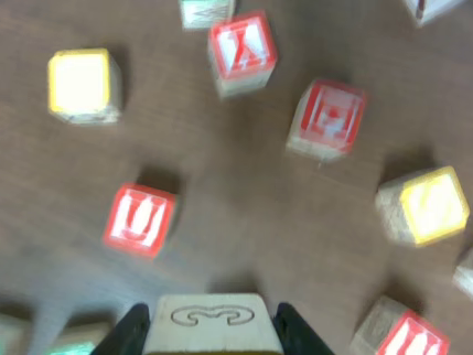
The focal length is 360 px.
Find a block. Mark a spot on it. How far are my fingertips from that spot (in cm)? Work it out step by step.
Where the fingertips would meet: at (202, 325), depth ≈ 9.5 cm
Block: at (212, 351), depth ≈ 7.1 cm
Ahead = object depth − fingertip depth = 7.1 − 9.5 = -2.4 cm
Right of the fingertips ≈ 0.2 cm
Down from the fingertips ≈ -0.4 cm
Straight-line distance = √(ahead² + right² + down²) = √((-2.4)² + 0.2² + (-0.4)²) = 2.4 cm
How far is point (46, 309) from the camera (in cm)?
21.9
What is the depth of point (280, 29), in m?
0.22
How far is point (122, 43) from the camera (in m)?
0.22
